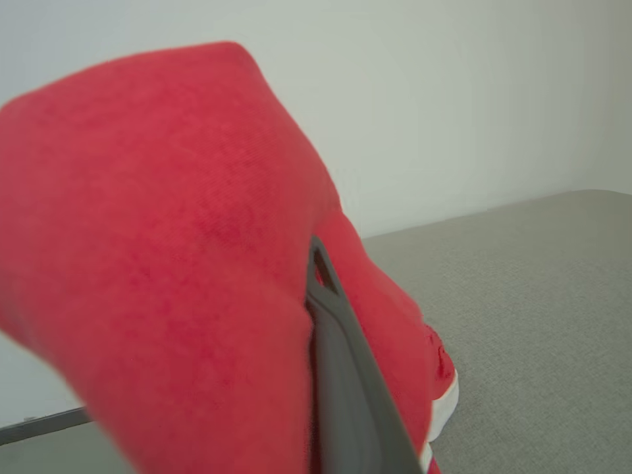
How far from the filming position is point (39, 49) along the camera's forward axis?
0.34m

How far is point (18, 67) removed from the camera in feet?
1.13

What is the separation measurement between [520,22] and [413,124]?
0.24m

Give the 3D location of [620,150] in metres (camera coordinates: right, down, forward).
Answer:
(0.708, -0.202, 0.811)

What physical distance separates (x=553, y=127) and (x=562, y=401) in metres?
0.63

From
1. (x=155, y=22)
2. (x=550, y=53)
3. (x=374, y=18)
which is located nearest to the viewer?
(x=155, y=22)

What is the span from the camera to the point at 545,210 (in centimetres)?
64.2

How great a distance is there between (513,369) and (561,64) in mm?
613

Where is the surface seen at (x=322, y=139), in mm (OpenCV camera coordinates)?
(10, -163, 542)

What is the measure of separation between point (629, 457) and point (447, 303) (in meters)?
0.20

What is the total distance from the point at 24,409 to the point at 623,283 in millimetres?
1020

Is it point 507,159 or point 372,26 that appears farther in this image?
point 507,159

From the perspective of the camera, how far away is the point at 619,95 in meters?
0.74

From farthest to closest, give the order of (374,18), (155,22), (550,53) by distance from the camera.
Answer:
(550,53) → (374,18) → (155,22)

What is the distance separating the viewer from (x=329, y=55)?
19.01 inches

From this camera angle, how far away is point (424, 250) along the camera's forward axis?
0.53 meters

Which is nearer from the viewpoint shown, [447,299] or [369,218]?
[447,299]

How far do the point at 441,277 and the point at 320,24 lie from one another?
393mm

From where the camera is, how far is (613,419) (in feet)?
0.87

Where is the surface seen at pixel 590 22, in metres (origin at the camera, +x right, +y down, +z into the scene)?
(0.499, -0.391, 0.617)

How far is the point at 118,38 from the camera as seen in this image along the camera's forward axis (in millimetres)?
373

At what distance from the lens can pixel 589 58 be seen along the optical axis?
2.154 ft

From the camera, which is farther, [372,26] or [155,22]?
[372,26]
